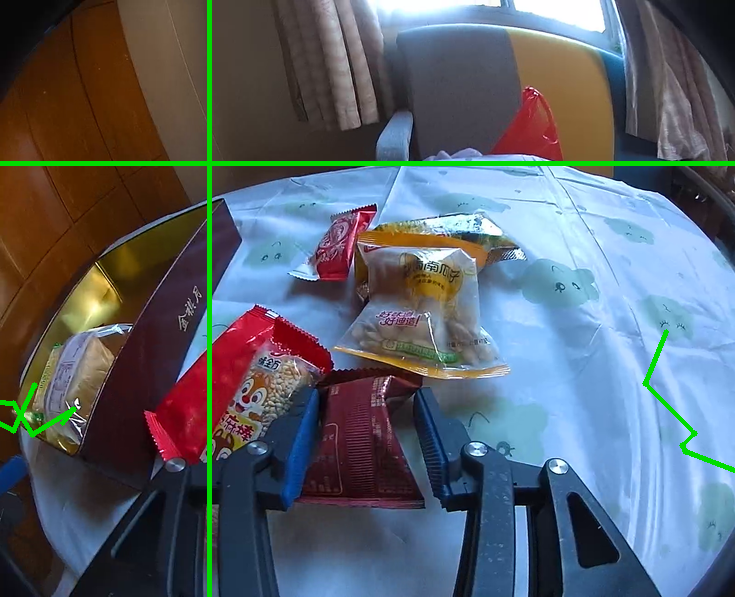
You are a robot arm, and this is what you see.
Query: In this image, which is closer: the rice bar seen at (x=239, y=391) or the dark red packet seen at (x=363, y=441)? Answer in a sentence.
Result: In this photo, of the rice bar seen at (x=239, y=391) and the dark red packet seen at (x=363, y=441), the one closer to the camera is the dark red packet.
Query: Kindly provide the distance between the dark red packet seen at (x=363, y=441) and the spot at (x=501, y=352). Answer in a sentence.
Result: The segment joining the dark red packet seen at (x=363, y=441) and the spot at (x=501, y=352) has a length of 0.088 metres.
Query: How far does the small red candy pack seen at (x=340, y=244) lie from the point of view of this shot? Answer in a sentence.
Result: The picture puts the small red candy pack seen at (x=340, y=244) at a depth of 0.203 metres.
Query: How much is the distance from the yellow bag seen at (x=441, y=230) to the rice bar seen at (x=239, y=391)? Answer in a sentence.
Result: In the real scene, the yellow bag seen at (x=441, y=230) and the rice bar seen at (x=239, y=391) are separated by 0.151 metres, point to point.
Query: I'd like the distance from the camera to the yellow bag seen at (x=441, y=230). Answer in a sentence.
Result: Relative to the camera, the yellow bag seen at (x=441, y=230) sits at a depth of 0.168 metres.
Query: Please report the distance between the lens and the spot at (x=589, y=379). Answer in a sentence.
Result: The spot at (x=589, y=379) is at a depth of 0.109 metres.
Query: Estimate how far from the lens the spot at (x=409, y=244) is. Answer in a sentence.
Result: The spot at (x=409, y=244) appears at a camera distance of 0.161 metres.
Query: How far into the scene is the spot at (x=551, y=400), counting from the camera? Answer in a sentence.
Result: The spot at (x=551, y=400) lies at roughly 0.110 metres from the camera.
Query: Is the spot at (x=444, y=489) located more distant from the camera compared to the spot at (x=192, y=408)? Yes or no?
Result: No
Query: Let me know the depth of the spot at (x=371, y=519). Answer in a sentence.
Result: The distance from the camera to the spot at (x=371, y=519) is 0.093 metres.
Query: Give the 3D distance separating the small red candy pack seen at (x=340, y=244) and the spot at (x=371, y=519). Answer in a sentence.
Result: distance from the small red candy pack seen at (x=340, y=244) to the spot at (x=371, y=519) is roughly 0.177 metres
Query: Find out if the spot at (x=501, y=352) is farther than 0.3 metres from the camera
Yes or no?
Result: No
